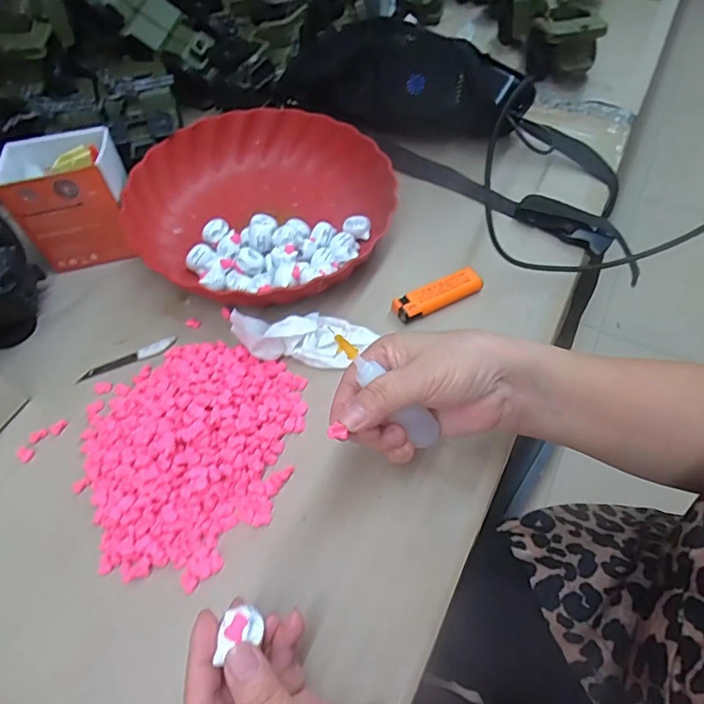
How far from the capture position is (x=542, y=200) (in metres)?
0.48

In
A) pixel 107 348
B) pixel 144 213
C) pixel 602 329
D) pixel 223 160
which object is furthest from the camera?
pixel 602 329

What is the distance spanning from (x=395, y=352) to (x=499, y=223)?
0.27 m

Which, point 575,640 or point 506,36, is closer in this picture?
point 575,640

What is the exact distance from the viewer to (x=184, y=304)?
1.476ft

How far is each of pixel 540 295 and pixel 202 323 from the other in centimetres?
29.9

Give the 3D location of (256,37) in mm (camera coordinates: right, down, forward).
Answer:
(-114, -377, 588)

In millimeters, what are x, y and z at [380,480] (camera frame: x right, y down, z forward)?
(20, 88, 337)

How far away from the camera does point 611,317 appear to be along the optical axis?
133.0cm

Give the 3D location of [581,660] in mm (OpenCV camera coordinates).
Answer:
(158, 213, 339)

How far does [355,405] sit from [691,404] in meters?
0.22

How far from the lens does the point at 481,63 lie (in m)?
0.52

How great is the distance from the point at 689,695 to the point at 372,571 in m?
0.17

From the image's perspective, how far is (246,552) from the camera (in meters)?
0.32

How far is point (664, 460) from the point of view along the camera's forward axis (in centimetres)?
32.4

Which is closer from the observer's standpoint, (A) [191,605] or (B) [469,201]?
(A) [191,605]

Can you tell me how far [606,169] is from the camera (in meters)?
0.52

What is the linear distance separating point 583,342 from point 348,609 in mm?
1271

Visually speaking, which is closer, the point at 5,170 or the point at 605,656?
the point at 605,656

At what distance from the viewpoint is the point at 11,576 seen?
1.052 ft

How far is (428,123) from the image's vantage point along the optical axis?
1.776ft

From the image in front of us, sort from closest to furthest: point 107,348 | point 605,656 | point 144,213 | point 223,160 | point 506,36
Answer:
point 605,656 < point 107,348 < point 144,213 < point 223,160 < point 506,36

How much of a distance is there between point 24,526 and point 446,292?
0.36 meters
